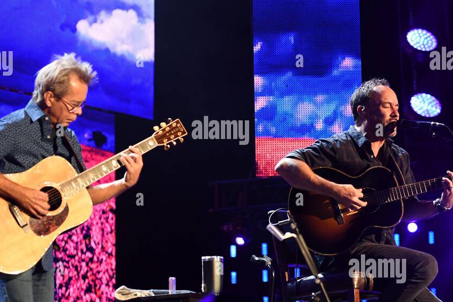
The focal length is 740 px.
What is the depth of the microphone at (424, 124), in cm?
442.2
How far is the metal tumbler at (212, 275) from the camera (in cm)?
466.0
